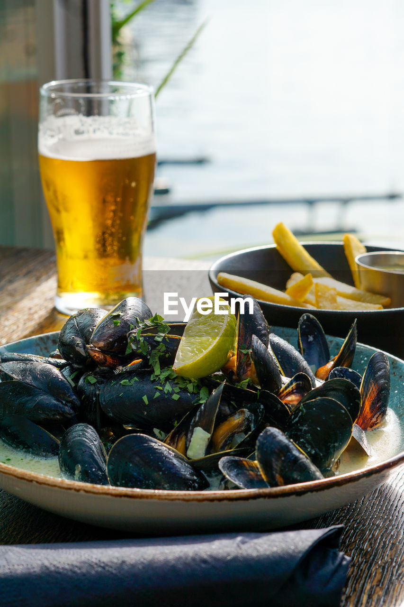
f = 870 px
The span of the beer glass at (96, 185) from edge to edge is 78 millimetres.
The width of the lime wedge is 27 millimetres.
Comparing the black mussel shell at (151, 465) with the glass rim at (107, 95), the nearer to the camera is the black mussel shell.
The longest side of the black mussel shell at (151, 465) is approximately 46 millimetres.
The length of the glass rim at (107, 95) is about 84 millimetres.
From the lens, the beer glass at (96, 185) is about 621 millimetres away.
